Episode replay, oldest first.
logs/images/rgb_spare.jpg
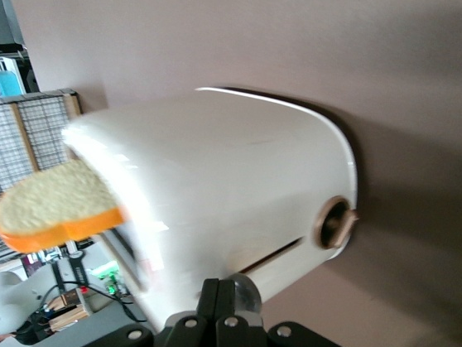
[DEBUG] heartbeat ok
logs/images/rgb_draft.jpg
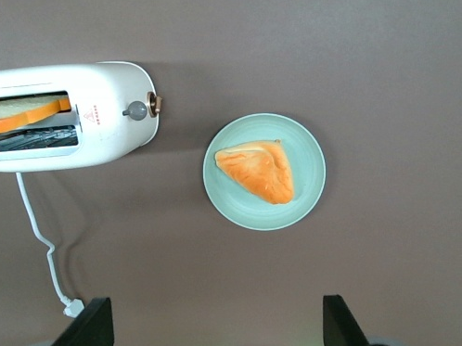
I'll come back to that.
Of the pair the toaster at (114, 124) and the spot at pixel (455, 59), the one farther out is the spot at pixel (455, 59).
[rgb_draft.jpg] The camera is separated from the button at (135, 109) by 17.4 inches.
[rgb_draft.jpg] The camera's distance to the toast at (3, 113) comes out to 15.9 inches.
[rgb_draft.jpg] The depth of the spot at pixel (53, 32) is 22.4 inches.
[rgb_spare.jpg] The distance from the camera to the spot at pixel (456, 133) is 7.0 inches.
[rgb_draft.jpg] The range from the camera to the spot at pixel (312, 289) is 25.7 inches.
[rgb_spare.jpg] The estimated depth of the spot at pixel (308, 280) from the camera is 12.8 inches.
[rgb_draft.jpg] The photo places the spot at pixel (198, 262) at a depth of 26.0 inches.
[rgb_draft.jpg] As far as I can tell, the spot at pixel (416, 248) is 24.1 inches from the camera.
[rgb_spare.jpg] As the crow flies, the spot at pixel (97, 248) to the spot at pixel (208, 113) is 40.7 inches.
